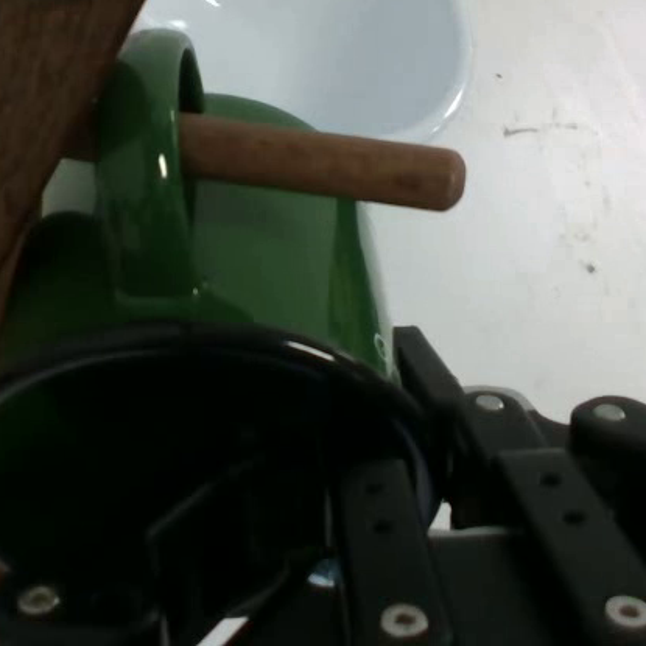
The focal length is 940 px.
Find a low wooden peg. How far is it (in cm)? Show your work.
Location: (338, 167)
Endpoints: (182, 144), (464, 183)
Size in the image = √((464 − 182)² + (183 − 144)²) = 285 px
Real size ≈ 4.8 cm
Depth = focal length × real size ÷ size in the image = 940 × 4.8 ÷ 285 = 15.8 cm
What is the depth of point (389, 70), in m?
0.344
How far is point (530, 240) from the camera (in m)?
0.420
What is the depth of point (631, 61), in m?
0.528
